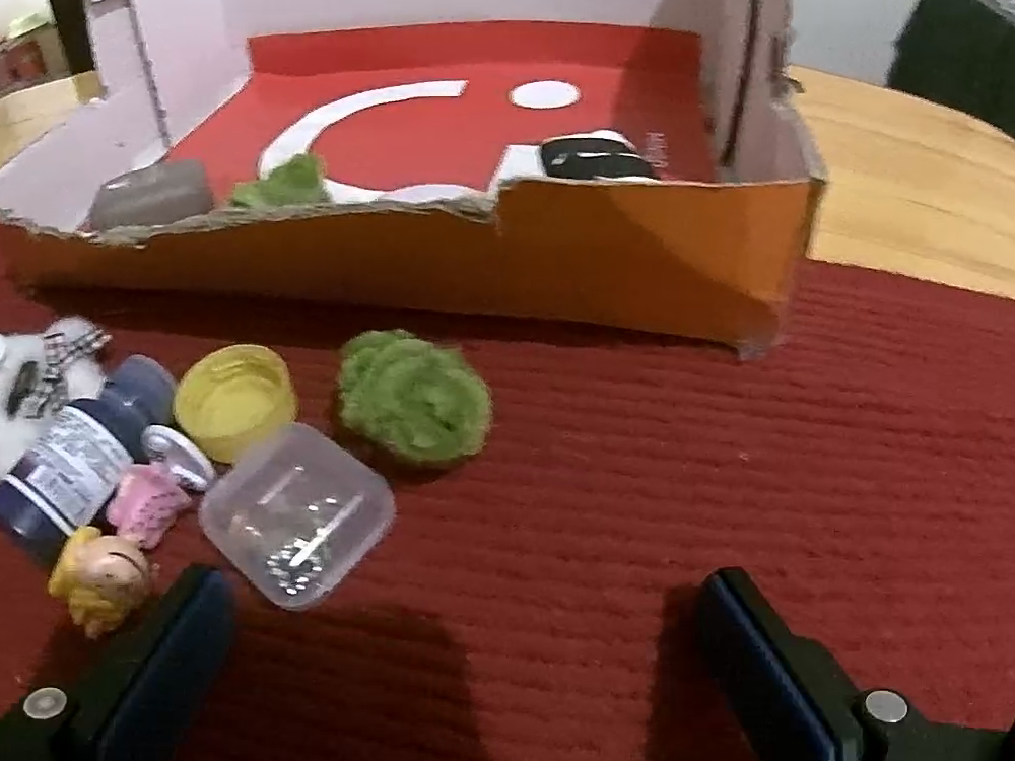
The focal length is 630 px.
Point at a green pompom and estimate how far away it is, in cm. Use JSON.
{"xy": [416, 404], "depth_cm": 13.3}
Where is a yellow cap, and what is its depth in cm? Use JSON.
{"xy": [239, 399], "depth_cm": 15.3}
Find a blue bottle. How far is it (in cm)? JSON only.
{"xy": [81, 455], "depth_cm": 12.6}
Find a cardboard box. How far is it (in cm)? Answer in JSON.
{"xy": [568, 262], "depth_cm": 14.0}
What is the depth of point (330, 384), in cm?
16.2
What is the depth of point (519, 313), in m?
0.166
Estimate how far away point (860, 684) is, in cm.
10.1
